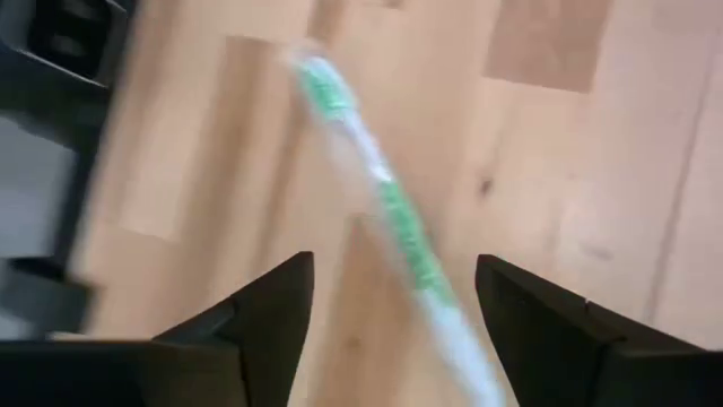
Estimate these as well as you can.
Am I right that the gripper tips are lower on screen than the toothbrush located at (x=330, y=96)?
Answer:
yes
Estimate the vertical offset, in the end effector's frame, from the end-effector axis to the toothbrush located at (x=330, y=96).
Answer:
1.7 in up
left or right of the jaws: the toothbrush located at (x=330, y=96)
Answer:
left
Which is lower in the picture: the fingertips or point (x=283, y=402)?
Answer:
point (x=283, y=402)
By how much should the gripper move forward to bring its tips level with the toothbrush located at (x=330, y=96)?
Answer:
about 3.4 in
